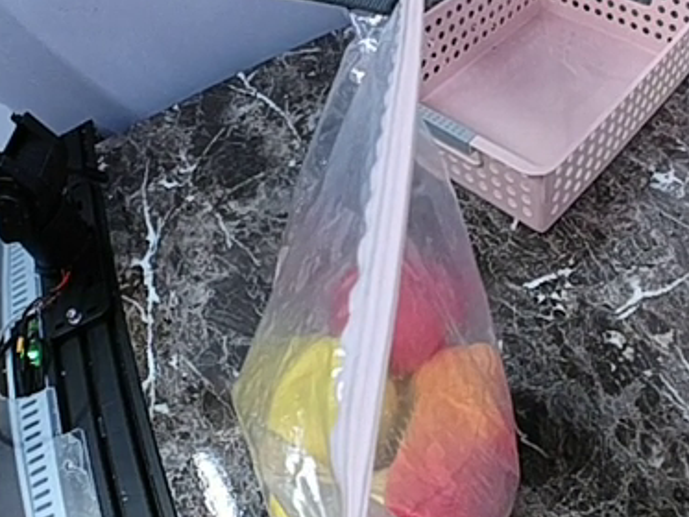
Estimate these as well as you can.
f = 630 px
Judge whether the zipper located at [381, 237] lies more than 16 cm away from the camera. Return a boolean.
False
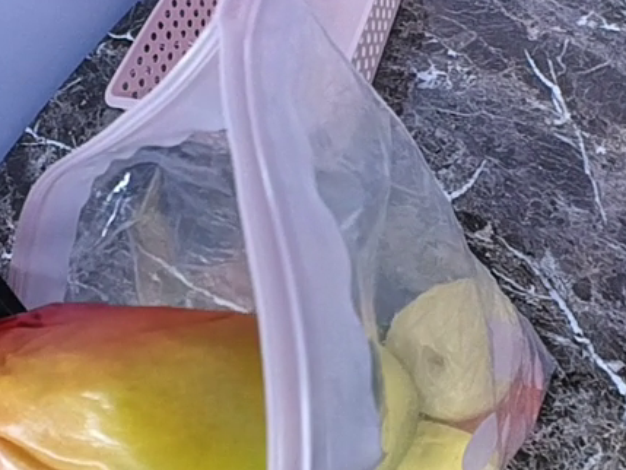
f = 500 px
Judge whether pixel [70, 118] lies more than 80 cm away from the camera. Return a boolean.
False
